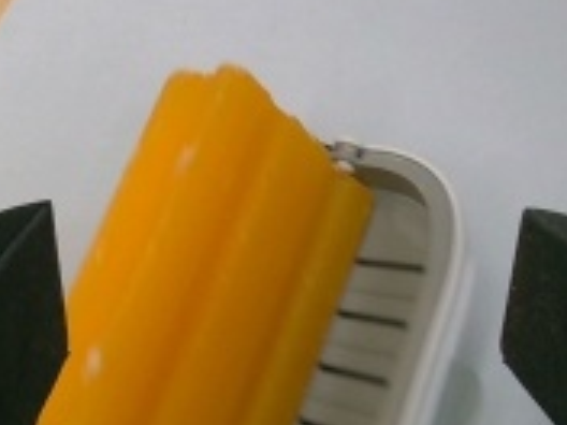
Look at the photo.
Check whether pixel 301,43 lies at a greater depth than pixel 497,275.
=> Yes
Check whether pixel 85,94 lies at a greater depth than pixel 265,239.
=> Yes
Check whether pixel 1,387 lies at a greater depth than pixel 388,310.
=> No
Give me the range from the camera to pixel 436,1.
=> 28.6 cm
I want to know how far pixel 436,1 is from pixel 85,94.
=> 14.7 cm
In the actual world, pixel 497,275 is how far from pixel 388,310?
=> 5.8 cm
